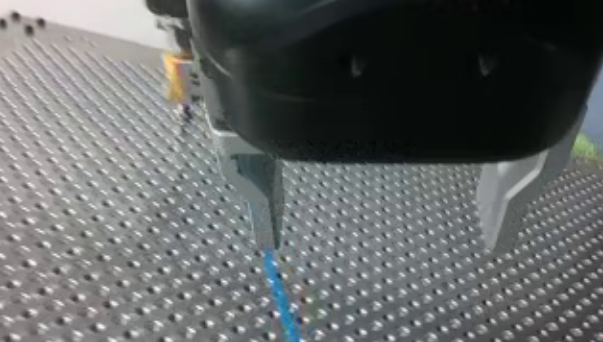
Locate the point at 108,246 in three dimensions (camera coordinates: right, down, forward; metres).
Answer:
(-0.135, 0.053, 0.416)

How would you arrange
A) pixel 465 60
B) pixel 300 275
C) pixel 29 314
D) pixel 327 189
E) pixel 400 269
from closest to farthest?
pixel 465 60, pixel 29 314, pixel 300 275, pixel 400 269, pixel 327 189

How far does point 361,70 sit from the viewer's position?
0.265ft

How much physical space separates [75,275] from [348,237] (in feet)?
0.678

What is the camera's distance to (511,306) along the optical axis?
44.4 centimetres

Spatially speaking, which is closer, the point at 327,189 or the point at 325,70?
the point at 325,70

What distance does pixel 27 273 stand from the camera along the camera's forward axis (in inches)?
14.99

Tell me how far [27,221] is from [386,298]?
0.263m

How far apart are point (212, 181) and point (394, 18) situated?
446 millimetres

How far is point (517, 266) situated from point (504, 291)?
0.043 metres

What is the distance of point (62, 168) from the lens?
48.6 cm

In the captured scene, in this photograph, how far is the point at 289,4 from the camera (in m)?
0.076

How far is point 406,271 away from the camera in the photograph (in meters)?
0.454

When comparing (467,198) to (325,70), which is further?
(467,198)

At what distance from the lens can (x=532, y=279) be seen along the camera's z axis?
0.479 metres

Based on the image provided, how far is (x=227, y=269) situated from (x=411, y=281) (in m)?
0.142

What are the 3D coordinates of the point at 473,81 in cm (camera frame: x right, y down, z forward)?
(2.4, -1.3, 8.2)

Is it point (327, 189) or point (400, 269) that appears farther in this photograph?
point (327, 189)

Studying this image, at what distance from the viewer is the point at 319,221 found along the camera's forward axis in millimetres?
492

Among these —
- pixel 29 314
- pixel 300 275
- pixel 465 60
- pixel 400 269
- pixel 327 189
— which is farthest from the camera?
pixel 327 189

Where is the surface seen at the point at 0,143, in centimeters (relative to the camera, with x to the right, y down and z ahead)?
(-24.6, -2.2, 50.0)

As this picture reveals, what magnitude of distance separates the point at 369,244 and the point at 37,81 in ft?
1.224

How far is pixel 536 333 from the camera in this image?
0.422 m
